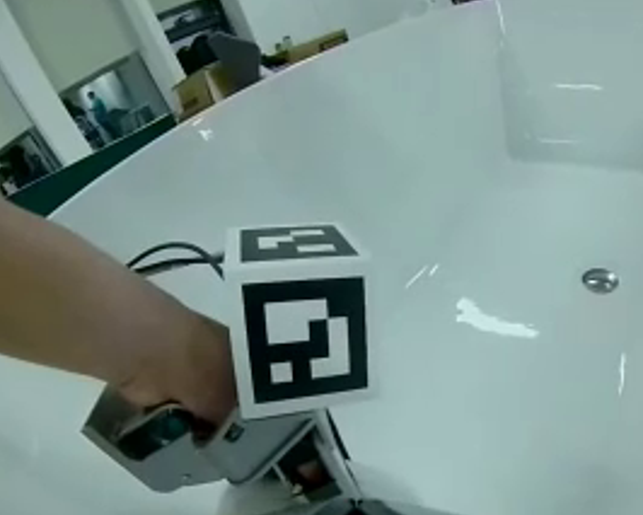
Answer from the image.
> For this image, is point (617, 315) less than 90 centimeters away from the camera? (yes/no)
yes
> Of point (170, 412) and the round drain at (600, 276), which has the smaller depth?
Point (170, 412), I think.
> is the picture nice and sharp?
no, it's a bit soft and blurry, especially in the background.
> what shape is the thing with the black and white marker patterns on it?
a cube
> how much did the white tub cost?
i can't tell the price of the tub from a photo.
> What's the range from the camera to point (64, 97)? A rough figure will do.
It's 223 centimeters away.
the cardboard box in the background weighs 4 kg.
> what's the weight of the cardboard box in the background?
4 kg
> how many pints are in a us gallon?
8 pints
